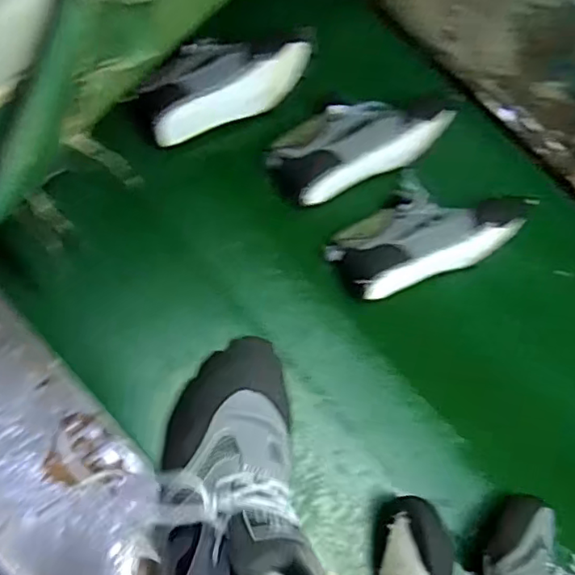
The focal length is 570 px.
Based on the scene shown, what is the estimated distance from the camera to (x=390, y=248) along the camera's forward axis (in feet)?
2.88

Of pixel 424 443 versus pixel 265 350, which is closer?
pixel 265 350

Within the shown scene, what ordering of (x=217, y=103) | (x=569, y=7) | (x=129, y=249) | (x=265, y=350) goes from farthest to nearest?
(x=569, y=7) > (x=217, y=103) > (x=129, y=249) > (x=265, y=350)

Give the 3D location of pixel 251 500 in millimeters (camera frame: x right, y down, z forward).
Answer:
(-24, 147, 378)

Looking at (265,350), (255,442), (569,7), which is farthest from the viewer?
(569,7)

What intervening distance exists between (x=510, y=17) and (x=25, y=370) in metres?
0.98

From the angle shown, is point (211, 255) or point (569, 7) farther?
point (569, 7)

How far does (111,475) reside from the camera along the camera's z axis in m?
0.69

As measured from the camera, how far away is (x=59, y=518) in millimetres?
671

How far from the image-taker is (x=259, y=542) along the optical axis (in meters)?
0.33

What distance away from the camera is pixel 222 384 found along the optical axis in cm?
45.6

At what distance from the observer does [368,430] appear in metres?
0.86

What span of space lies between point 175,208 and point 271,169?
157 millimetres

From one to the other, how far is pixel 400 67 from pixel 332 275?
15.42 inches

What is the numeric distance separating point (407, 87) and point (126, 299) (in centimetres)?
58.6

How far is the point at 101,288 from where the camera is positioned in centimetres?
76.5

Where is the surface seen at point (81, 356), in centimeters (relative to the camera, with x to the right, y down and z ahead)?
(-28.0, 9.4, 73.7)

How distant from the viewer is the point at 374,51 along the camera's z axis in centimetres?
106.1

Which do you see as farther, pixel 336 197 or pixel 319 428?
pixel 336 197

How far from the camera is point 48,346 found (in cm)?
72.1

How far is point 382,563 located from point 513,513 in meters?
0.19

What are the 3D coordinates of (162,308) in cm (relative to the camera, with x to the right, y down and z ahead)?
(-18.1, 3.3, 81.0)

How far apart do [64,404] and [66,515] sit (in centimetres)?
14.8
